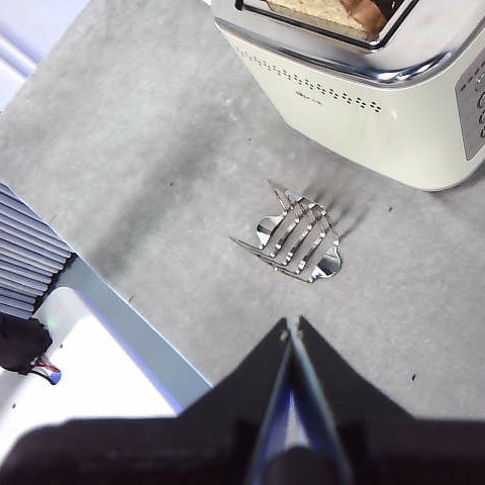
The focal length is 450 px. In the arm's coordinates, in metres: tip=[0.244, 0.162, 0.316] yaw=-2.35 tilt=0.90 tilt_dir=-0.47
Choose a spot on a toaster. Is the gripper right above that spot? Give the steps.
Toaster: pixel (413, 100)
Where the gripper would land: (421, 437)
Error right in the picture ~ 0.036 m
Error up in the picture ~ 0.201 m
Picture right, in the arm's axes = (cos(yaw), sin(yaw)) = (cos(-2.35), sin(-2.35)) = (-0.703, -0.711)
Picture up, in the arm's axes = (-sin(yaw), cos(yaw)) = (0.711, -0.703)
Move = error right * picture right + error up * picture up = 0.036 * (-0.703, -0.711) + 0.201 * (0.711, -0.703) = (0.118, -0.167) m
Target = tip + move = (0.244, 0.162) + (0.118, -0.167) = (0.362, -0.005) m
Length of the move = sqrt(0.118**2 + (-0.167)**2) = 0.204 m
Lined up (within 0.02 m)? 0.204 >= 0.02, so no
